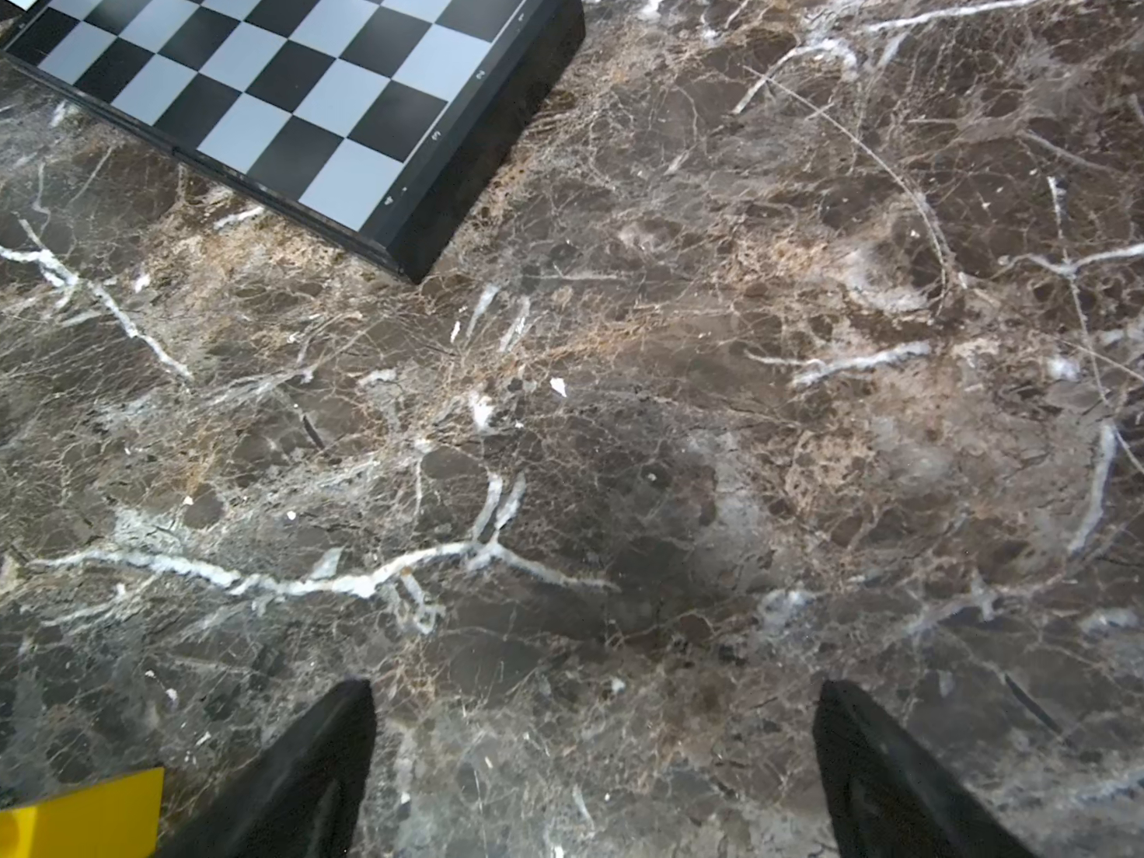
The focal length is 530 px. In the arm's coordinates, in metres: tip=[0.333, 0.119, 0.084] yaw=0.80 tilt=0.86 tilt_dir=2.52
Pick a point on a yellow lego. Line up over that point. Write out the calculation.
Yellow lego: at (102, 821)
Going straight down, the gripper lands at: (634, 673)
Offset right in the picture: about -0.157 m
Offset up in the picture: about -0.039 m
Picture right, in the arm's axes = (cos(yaw), sin(yaw)) = (cos(0.80), sin(0.80)) = (0.697, 0.717)
Picture up, in the arm's axes = (-sin(yaw), cos(yaw)) = (-0.717, 0.697)
Move = offset right * picture right + offset up * picture up = -0.157 * (0.697, 0.717) + (-0.039) * (-0.717, 0.697) = (-0.081, -0.140) m
Goal = tip + move = (0.333, 0.119) + (-0.081, -0.140) = (0.252, -0.021) m
Length of the move = sqrt((-0.081)^2 + (-0.140)^2) = 0.162 m
Already lined up (within 0.02 m)? 0.162 >= 0.02, so no
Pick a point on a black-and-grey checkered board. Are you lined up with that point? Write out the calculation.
Black-and-grey checkered board: at (294, 47)
Going straight down, the gripper lands at: (634, 673)
Offset right in the picture: about -0.144 m
Offset up in the picture: about 0.240 m
Picture right, in the arm's axes = (cos(yaw), sin(yaw)) = (cos(0.80), sin(0.80)) = (0.697, 0.717)
Picture up, in the arm's axes = (-sin(yaw), cos(yaw)) = (-0.717, 0.697)
Move = offset right * picture right + offset up * picture up = -0.144 * (0.697, 0.717) + 0.240 * (-0.717, 0.697) = (-0.272, 0.064) m
Goal = tip + move = (0.333, 0.119) + (-0.272, 0.064) = (0.061, 0.183) m
Length of the move = sqrt((-0.272)^2 + 0.064^2) = 0.279 m
Lined up (within 0.02 m)? 0.279 >= 0.02, so no
